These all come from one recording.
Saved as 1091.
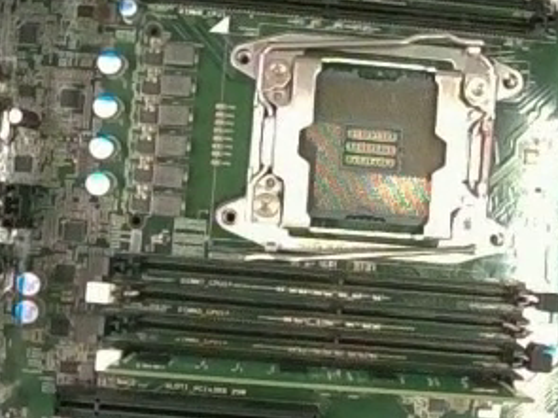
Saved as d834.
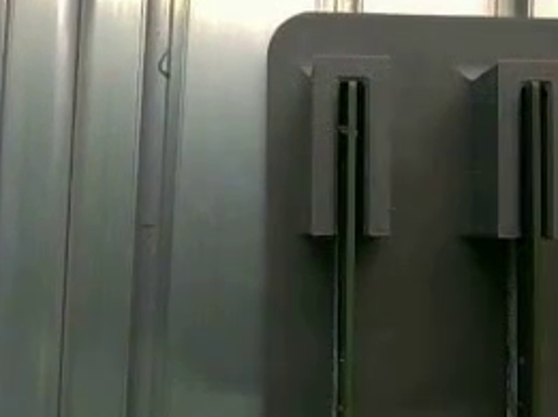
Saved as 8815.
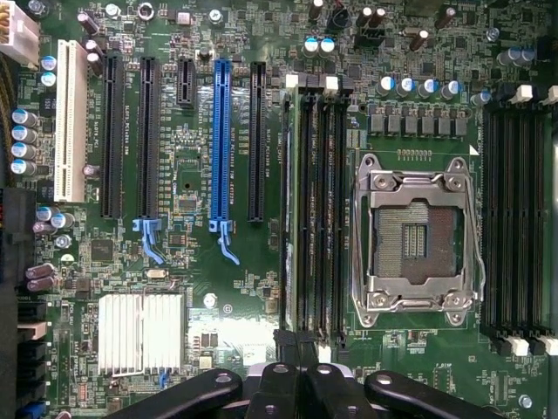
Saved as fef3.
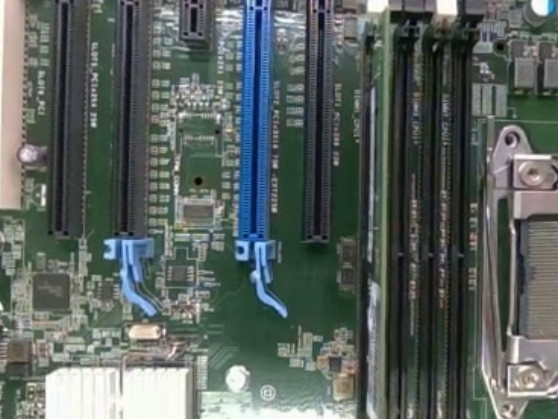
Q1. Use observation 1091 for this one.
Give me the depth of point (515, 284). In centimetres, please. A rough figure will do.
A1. about 26 cm

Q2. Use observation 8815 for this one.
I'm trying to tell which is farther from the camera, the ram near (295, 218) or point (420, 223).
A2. point (420, 223)

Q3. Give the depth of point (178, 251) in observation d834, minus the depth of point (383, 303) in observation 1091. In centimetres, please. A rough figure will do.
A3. -7 cm

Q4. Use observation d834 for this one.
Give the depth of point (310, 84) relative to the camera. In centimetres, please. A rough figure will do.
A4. about 17 cm

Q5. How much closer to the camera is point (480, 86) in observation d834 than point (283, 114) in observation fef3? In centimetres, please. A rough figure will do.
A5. 3 cm

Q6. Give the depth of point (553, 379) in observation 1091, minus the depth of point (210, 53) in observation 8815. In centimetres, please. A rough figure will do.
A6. 6 cm

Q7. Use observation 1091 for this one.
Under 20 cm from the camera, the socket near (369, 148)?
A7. no

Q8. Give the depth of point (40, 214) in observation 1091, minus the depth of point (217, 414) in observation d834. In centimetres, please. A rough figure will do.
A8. 8 cm

